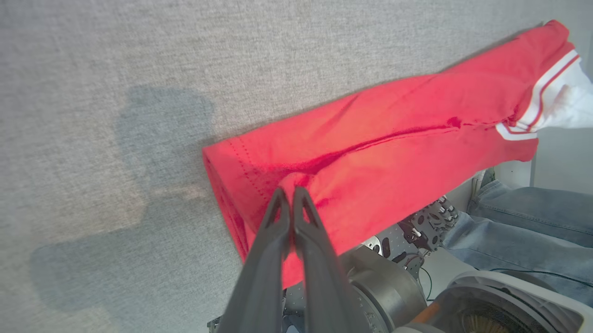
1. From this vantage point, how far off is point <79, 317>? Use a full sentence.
Looking through the camera, point <79, 317> is about 4.6in away.
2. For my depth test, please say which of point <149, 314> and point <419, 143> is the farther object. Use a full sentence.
Of point <149, 314> and point <419, 143>, the one with the larger depth is point <419, 143>.
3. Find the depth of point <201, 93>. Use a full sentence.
In camera coordinates, point <201, 93> has a depth of 4.5in.
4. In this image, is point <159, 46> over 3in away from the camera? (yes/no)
yes
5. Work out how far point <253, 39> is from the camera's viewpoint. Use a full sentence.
The distance from the camera to point <253, 39> is 4.7in.
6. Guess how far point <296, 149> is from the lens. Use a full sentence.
The z-distance from the camera to point <296, 149> is 5.2in.
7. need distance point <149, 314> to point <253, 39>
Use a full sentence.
The direct distance between point <149, 314> and point <253, 39> works out to 6.7in.
